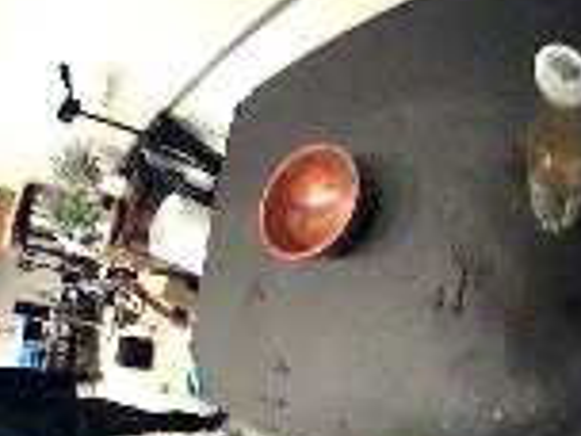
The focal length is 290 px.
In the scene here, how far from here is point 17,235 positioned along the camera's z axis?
171.0cm

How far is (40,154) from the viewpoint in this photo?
1.39 meters

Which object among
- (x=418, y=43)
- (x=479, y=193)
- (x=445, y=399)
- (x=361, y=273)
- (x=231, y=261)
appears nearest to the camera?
(x=445, y=399)

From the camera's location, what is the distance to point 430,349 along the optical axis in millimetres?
347

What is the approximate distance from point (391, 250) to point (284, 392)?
29.8 centimetres

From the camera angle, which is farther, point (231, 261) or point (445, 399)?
point (231, 261)

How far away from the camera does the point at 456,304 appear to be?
350 millimetres

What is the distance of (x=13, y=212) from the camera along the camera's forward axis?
164.9 centimetres

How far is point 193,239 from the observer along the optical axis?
1216 millimetres

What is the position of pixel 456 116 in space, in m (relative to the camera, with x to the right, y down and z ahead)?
(0.266, -0.165, 0.441)

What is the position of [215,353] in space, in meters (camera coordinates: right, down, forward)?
(-0.164, 0.311, 0.612)

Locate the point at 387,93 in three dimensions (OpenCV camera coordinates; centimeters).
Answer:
(19.1, -24.0, 55.4)

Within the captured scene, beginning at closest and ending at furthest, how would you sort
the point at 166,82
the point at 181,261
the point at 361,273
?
the point at 361,273
the point at 166,82
the point at 181,261

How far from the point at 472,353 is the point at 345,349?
0.18m

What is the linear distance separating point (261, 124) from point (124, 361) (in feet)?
9.39

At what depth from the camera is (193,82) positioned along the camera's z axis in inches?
37.50

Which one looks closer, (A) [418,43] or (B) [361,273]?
(B) [361,273]

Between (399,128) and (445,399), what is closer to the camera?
(445,399)

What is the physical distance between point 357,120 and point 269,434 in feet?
2.02

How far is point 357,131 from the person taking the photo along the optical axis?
1.887ft

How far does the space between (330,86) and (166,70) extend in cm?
57.5

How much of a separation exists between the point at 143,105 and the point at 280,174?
849 millimetres

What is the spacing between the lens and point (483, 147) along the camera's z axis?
1.300 feet
